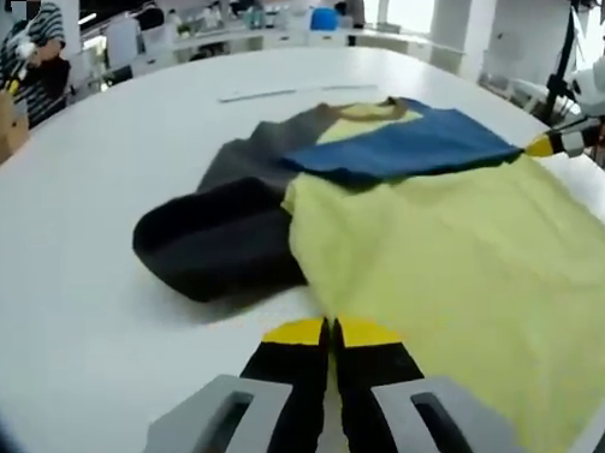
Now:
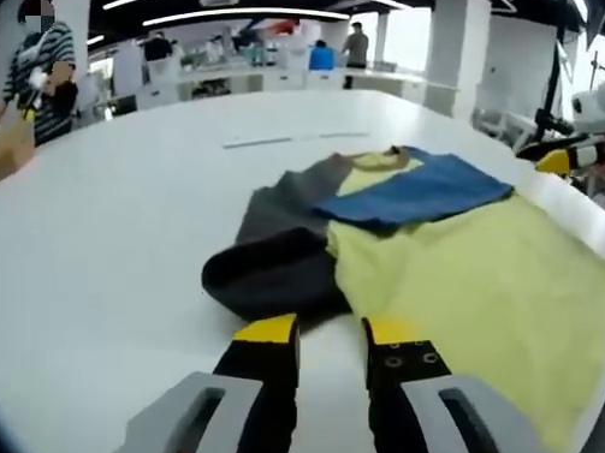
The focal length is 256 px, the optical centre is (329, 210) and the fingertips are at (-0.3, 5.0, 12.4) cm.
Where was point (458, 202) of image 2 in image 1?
[458, 157]
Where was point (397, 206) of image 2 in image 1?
[385, 158]
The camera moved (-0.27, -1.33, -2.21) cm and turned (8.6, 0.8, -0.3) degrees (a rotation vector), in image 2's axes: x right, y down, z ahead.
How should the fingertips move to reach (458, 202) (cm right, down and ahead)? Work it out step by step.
Match in image 1: (458, 157)
Lens distortion: too large to triangulate
Depth ≈ 29.2 cm
Right of the camera ≈ 16.2 cm
Down from the camera ≈ -1.0 cm
Offset = (right, down, depth) − fingertips = (16.2, -1.0, 29.2) − (-0.3, 5.0, 12.4) = (16.5, -6.0, 16.8) cm
Between the fingers? no
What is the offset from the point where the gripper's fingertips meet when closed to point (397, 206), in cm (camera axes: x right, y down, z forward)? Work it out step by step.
Match in image 1: (385, 158)
Lens distortion: too large to triangulate
Depth ≈ 27.2 cm
Right of the camera ≈ 7.4 cm
Down from the camera ≈ -0.5 cm
Offset = (right, down, depth) − fingertips = (7.4, -0.5, 27.2) − (-0.3, 5.0, 12.4) = (7.7, -5.5, 14.8) cm
Between the fingers? no
